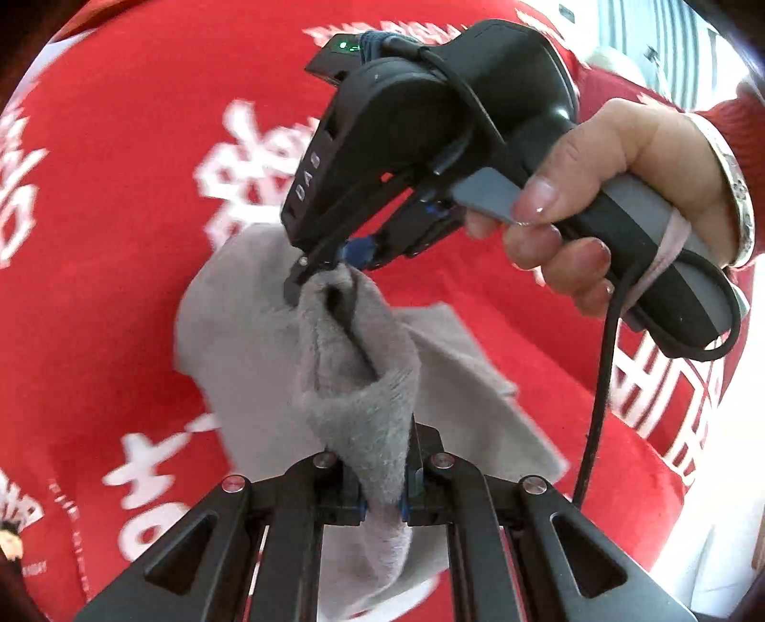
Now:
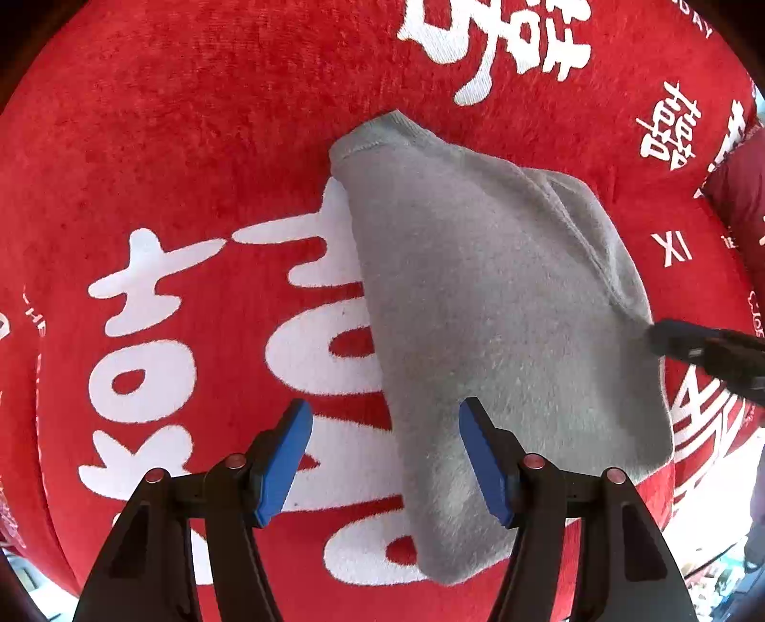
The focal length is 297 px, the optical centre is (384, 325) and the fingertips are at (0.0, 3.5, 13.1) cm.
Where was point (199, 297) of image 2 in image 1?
[182, 472]
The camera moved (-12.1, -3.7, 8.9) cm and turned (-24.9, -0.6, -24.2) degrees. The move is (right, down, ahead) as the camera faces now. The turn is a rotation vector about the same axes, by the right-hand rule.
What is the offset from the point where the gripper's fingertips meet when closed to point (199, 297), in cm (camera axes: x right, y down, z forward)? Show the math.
Same point in image 1: (182, 472)
Lens distortion: too large to triangulate
Depth by eye ≈ 19.9 cm
Right of the camera ≈ -14.5 cm
Down from the camera ≈ -2.2 cm
Offset = (right, down, depth) - fingertips = (-14.5, -2.2, 19.9) - (0.0, 3.5, 13.1) = (-14.5, -5.7, 6.8) cm
Between the fingers? no
